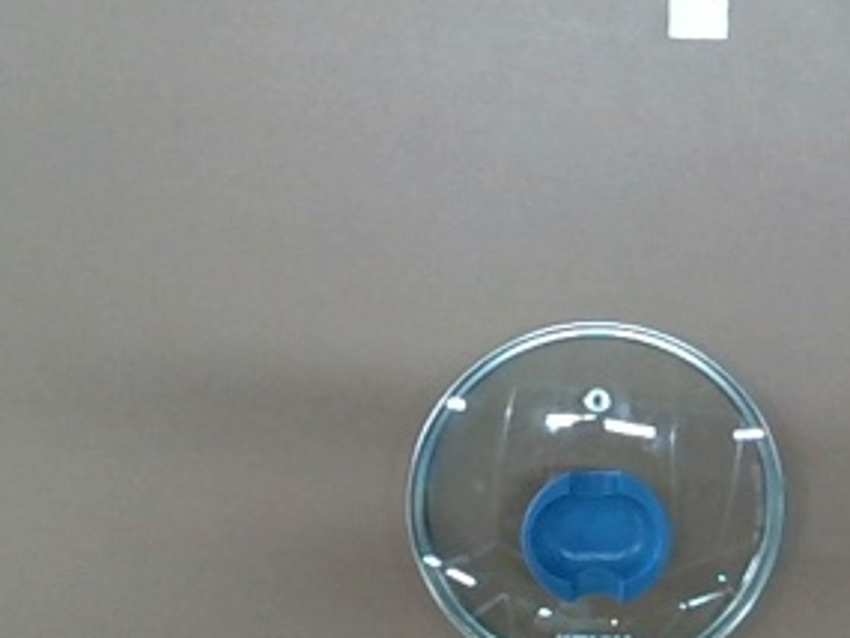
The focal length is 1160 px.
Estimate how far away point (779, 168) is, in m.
0.51
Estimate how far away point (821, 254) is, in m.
0.51
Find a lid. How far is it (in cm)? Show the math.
Pixel: (592, 472)
Endpoints: (410, 503), (782, 503)
Span in the image = 782 − 410 = 372 px
Actual span ≈ 16.9 cm
Depth = focal length × actual span ÷ span in the image = 1160 × 16.9 ÷ 372 = 52.7 cm
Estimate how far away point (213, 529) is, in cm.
53.4
